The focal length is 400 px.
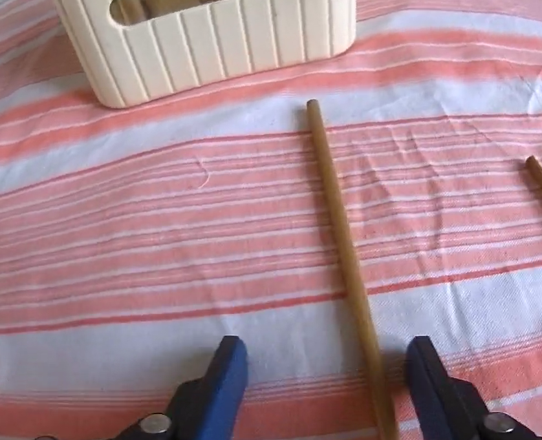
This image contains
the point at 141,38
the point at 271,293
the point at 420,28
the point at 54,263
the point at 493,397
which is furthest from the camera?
the point at 420,28

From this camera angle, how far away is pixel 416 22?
226mm

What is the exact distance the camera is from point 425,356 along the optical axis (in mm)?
98

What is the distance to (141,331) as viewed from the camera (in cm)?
13.3

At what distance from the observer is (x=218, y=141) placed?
181 millimetres

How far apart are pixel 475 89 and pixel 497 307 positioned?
123 millimetres

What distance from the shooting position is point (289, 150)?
0.567 ft

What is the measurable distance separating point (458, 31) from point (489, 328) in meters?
0.20

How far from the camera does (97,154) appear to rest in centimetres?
19.3

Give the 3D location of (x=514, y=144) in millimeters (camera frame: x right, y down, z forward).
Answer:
(112, -38, 160)

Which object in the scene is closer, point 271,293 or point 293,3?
point 271,293

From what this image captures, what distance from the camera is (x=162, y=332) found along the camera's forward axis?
132mm

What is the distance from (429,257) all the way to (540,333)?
0.05 m

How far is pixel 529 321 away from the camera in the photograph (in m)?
0.11

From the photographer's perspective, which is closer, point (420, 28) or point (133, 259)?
point (133, 259)

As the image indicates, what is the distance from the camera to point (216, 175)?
170mm

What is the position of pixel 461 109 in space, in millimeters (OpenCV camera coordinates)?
(92, -56, 176)

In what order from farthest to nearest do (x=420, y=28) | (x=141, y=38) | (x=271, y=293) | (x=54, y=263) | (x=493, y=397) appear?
1. (x=420, y=28)
2. (x=141, y=38)
3. (x=54, y=263)
4. (x=271, y=293)
5. (x=493, y=397)

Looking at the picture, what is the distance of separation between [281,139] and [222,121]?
3.3 centimetres

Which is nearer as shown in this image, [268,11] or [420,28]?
[268,11]

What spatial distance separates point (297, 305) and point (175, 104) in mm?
133

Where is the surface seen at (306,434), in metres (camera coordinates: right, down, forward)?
(0.009, 0.063, 0.106)

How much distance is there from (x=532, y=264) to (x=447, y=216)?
39 millimetres
